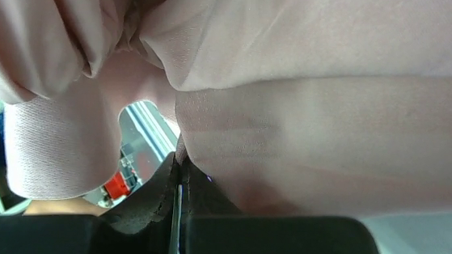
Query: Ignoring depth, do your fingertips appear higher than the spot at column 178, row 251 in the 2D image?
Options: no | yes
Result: yes
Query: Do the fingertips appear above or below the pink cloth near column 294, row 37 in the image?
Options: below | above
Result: below
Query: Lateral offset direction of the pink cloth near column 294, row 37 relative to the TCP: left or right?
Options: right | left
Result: right
